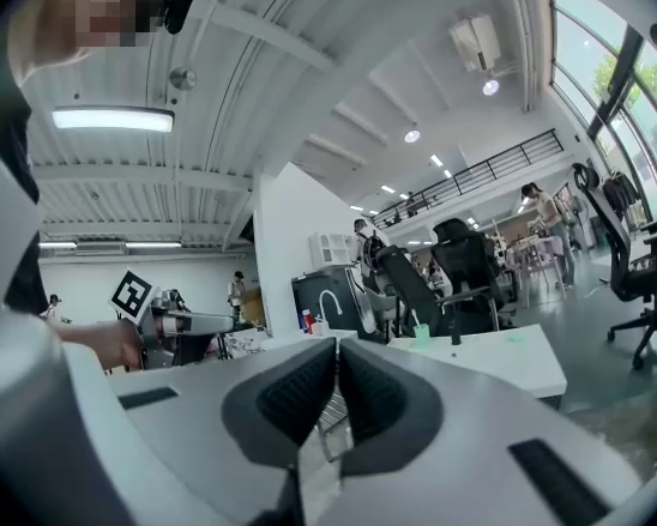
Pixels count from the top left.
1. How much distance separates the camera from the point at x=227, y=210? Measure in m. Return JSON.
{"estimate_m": 3.09}
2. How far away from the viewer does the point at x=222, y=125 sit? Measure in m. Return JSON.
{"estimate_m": 1.42}
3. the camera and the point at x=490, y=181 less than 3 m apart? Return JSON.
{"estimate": false}
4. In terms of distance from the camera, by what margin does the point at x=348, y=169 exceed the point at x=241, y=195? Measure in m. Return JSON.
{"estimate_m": 4.49}
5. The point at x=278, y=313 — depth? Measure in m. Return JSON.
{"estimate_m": 1.89}
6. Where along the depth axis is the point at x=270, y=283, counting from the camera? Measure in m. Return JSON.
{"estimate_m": 1.91}
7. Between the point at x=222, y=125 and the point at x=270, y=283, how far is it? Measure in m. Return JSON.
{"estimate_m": 1.75}
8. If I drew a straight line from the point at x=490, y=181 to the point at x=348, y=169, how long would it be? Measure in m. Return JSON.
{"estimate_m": 5.44}
